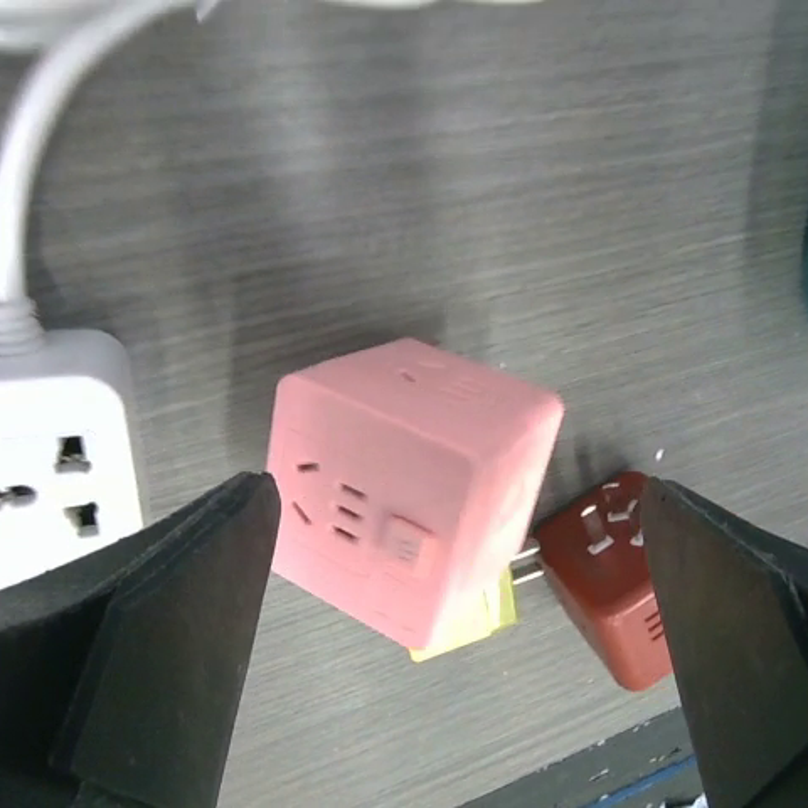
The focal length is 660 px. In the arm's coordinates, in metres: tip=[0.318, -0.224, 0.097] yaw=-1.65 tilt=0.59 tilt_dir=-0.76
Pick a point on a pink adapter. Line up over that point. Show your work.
Pink adapter: at (411, 450)
Spot straight below the gripper: (454, 481)
Offset right in the picture ≈ -0.006 m
Offset up in the picture ≈ 0.005 m
Picture right, in the arm's axes = (cos(yaw), sin(yaw)) = (cos(-1.65), sin(-1.65)) = (-0.079, -0.997)
Picture up, in the arm's axes = (-sin(yaw), cos(yaw)) = (0.997, -0.079)
Move = offset right * picture right + offset up * picture up = -0.006 * (-0.079, -0.997) + 0.005 * (0.997, -0.079) = (0.005, 0.006) m
Target = tip + move = (0.318, -0.224) + (0.005, 0.006) = (0.323, -0.218) m
Length of the move = sqrt(0.005^2 + 0.006^2) = 0.008 m
Lined up before moving (within 0.02 m)? 0.008 < 0.02, so yes
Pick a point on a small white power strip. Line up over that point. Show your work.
Small white power strip: at (37, 489)
Spot straight below the gripper: (454, 481)
Offset right in the picture ≈ -0.092 m
Offset up in the picture ≈ -0.008 m
Picture right, in the arm's axes = (cos(yaw), sin(yaw)) = (cos(-1.65), sin(-1.65)) = (-0.079, -0.997)
Picture up, in the arm's axes = (-sin(yaw), cos(yaw)) = (0.997, -0.079)
Move = offset right * picture right + offset up * picture up = -0.092 * (-0.079, -0.997) + (-0.008) * (0.997, -0.079) = (-0.001, 0.092) m
Target = tip + move = (0.318, -0.224) + (-0.001, 0.092) = (0.317, -0.132) m
Length of the move = sqrt((-0.001)^2 + 0.092^2) = 0.092 m
Lined up before moving (within 0.02 m)? 0.092 >= 0.02, so no
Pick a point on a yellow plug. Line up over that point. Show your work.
Yellow plug: at (494, 610)
Spot straight below the gripper: (454, 481)
Offset right in the picture ≈ 0.038 m
Offset up in the picture ≈ -0.094 m
Picture right, in the arm's axes = (cos(yaw), sin(yaw)) = (cos(-1.65), sin(-1.65)) = (-0.079, -0.997)
Picture up, in the arm's axes = (-sin(yaw), cos(yaw)) = (0.997, -0.079)
Move = offset right * picture right + offset up * picture up = 0.038 * (-0.079, -0.997) + (-0.094) * (0.997, -0.079) = (-0.097, -0.030) m
Target = tip + move = (0.318, -0.224) + (-0.097, -0.030) = (0.221, -0.254) m
Length of the move = sqrt((-0.097)^2 + (-0.030)^2) = 0.102 m
Lined up before moving (within 0.02 m)? 0.102 >= 0.02, so no
